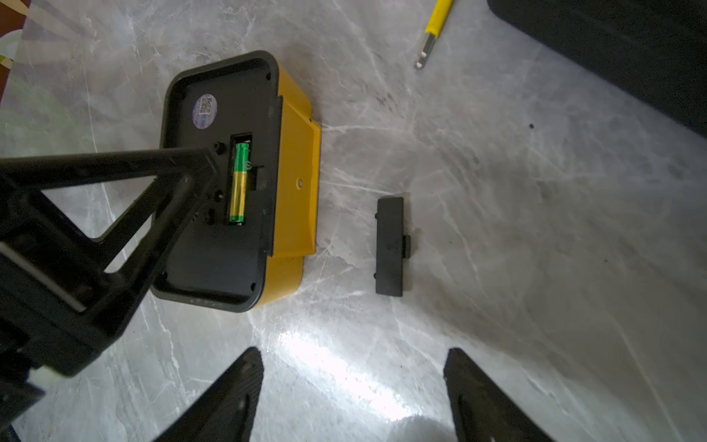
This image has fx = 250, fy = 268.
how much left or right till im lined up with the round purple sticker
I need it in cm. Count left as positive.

10.3

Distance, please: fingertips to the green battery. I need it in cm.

12.5

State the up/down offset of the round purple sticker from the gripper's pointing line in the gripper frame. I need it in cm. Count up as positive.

7.7

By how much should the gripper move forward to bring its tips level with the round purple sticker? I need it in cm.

12.3

